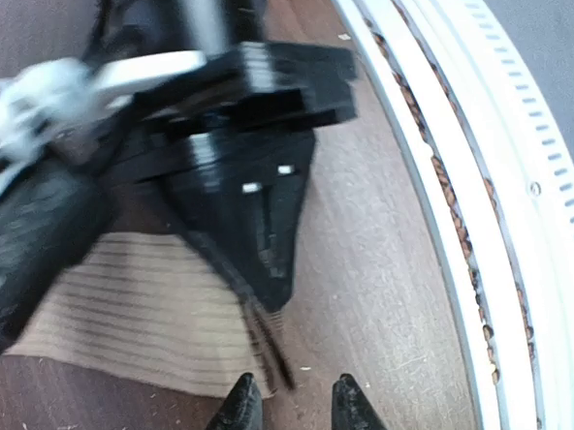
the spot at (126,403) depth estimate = 5.8 inches
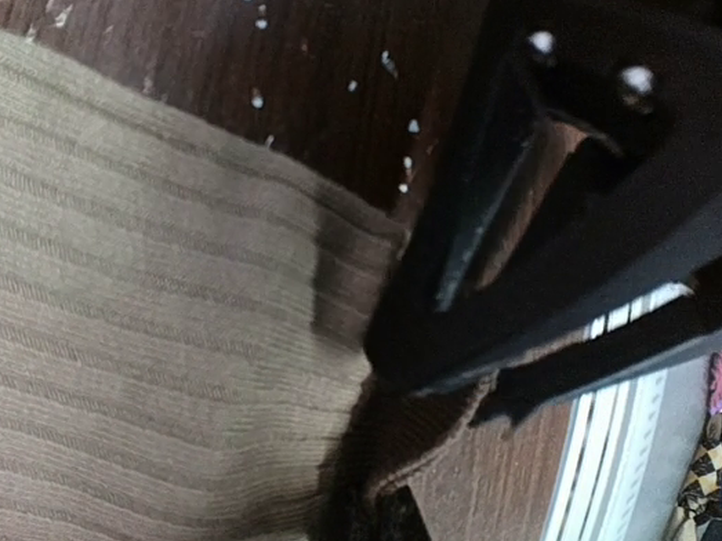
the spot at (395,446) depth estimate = 3.7 inches
